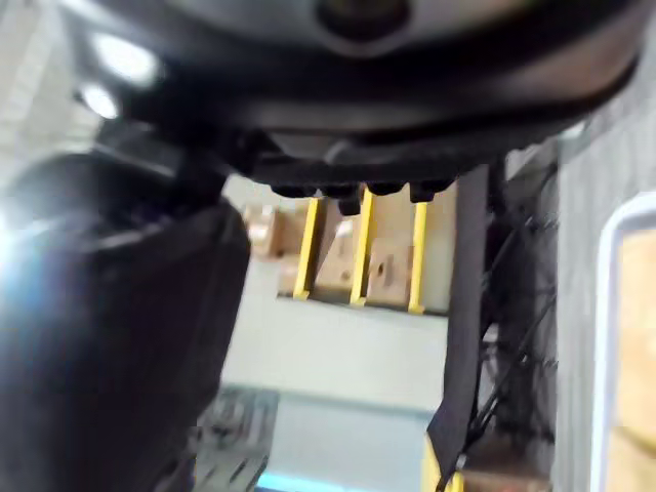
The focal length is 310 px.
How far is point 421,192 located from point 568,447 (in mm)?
1567

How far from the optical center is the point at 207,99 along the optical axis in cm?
4.7

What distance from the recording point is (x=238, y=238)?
61 mm

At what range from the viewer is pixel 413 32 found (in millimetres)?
41

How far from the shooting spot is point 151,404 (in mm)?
51

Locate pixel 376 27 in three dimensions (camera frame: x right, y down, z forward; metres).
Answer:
(0.005, -0.029, 0.040)

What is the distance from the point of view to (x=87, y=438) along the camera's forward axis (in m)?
0.04

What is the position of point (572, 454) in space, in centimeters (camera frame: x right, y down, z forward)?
(88.3, 75.4, 114.8)

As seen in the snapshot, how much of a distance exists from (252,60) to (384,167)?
0.04 metres

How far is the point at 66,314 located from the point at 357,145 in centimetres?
5.2

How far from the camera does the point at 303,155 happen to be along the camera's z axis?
0.198ft

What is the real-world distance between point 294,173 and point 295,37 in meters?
0.03

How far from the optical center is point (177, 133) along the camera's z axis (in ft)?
0.16

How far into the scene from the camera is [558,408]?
4.155 feet

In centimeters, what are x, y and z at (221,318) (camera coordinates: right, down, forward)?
(-2.2, 1.3, 6.0)

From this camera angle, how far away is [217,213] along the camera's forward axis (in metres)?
0.06

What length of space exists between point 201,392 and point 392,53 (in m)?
0.07

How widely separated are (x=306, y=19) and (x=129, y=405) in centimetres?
6.1
